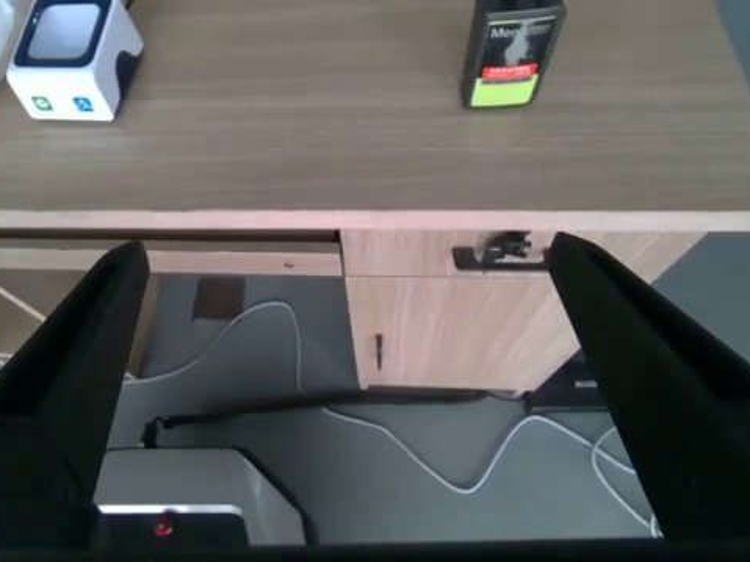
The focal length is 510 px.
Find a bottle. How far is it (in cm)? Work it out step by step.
Location: (517, 24)
Edge pixels: (469, 46), (546, 60)
Span in pixels = sqrt((546 - 469)^2 + (60 - 46)^2) = 78 px
Physical span ≈ 6.4 cm
Distance from the camera = focal length * physical span / span in pixels = 510 * 6.4 / 78 = 41.8 cm
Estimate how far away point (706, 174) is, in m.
0.423
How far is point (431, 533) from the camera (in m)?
0.962
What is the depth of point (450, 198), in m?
0.435
